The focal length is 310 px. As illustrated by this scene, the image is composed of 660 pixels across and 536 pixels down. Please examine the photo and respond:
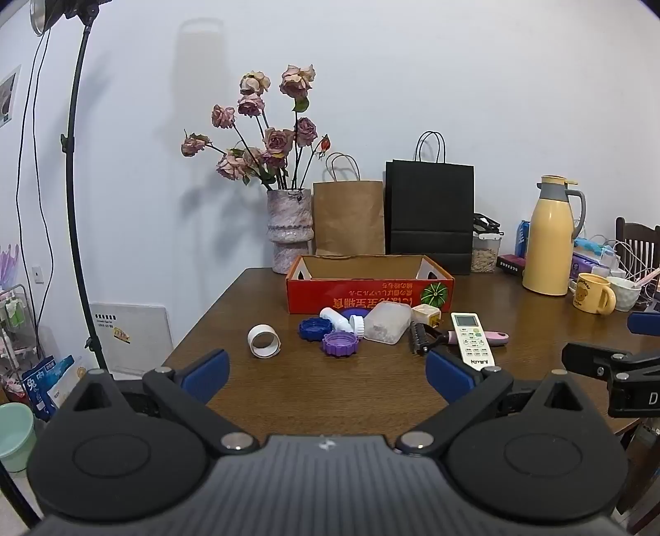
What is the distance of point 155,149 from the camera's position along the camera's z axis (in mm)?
882

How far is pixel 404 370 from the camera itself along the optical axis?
1.322 feet

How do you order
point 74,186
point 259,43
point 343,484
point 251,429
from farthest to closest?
point 74,186
point 259,43
point 251,429
point 343,484

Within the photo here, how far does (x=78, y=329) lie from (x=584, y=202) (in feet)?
6.338

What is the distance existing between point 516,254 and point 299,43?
1.039 m

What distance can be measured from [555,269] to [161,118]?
4.262ft

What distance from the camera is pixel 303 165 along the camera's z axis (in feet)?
2.961

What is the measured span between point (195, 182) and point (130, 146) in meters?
0.323

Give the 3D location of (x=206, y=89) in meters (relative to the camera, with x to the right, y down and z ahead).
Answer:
(-0.405, -0.621, 0.830)

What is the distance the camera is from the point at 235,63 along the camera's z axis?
807mm

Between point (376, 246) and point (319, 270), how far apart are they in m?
0.196

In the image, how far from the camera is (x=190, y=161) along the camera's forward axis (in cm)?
89.8

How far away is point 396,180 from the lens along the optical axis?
81.3cm

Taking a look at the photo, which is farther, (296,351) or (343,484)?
(296,351)

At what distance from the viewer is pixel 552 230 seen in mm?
625

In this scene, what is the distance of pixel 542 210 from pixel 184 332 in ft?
4.068

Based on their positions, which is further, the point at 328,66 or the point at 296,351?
the point at 328,66

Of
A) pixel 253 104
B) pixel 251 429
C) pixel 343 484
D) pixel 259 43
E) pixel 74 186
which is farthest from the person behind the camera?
pixel 74 186

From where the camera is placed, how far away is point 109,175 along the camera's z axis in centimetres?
90.1

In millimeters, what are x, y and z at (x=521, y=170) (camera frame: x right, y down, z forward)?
(685, -374, 890)

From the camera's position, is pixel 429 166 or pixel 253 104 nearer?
pixel 253 104

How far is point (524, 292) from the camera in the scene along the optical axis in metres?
0.691

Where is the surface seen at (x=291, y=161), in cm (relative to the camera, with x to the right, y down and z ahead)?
(-11.3, -35.1, 89.8)
